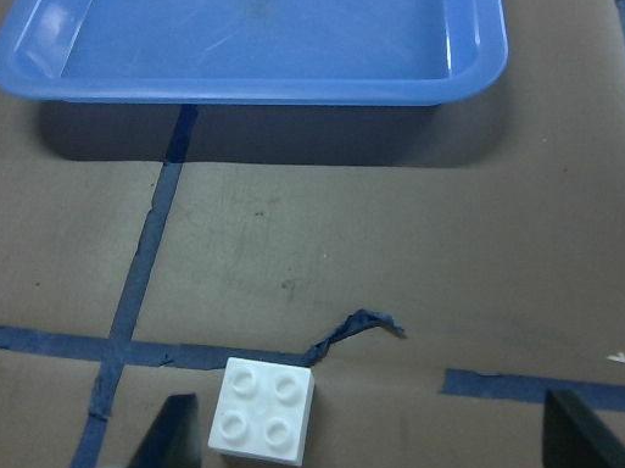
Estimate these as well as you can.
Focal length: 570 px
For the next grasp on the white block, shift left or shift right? The answer is left.
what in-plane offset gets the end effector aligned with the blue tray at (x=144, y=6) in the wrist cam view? Just 4.9 inches to the left and 6.1 inches up.
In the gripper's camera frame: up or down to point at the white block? The answer is down.
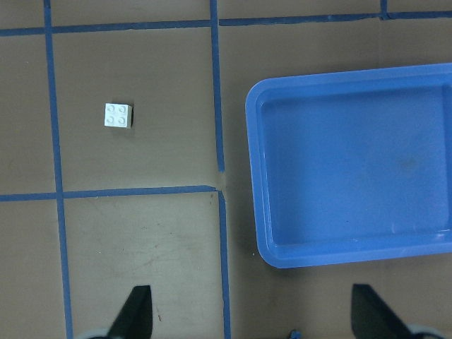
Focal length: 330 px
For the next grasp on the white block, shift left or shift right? The answer is left.
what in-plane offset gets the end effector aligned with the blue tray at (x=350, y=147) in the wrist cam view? Just 6.5 inches to the right and 2.1 inches up.
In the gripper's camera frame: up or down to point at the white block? The answer is up.
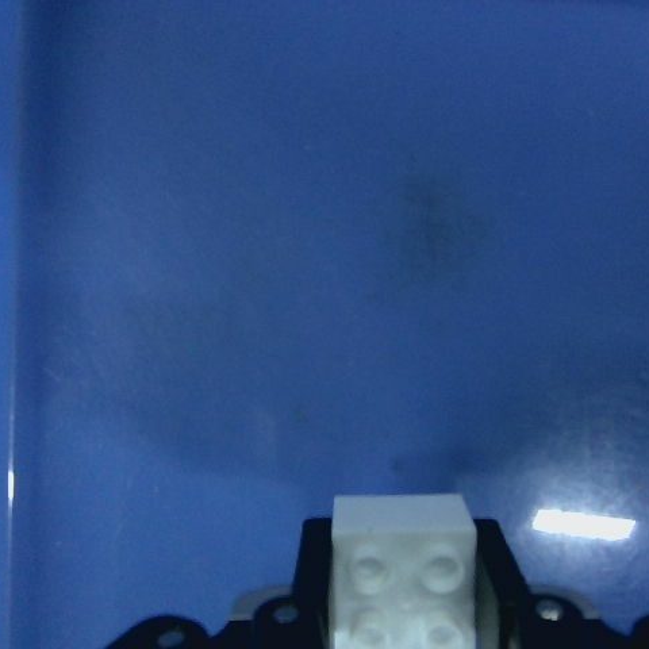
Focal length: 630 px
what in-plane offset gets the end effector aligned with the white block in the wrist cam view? Just 0.1 inches to the left and 0.5 inches up.
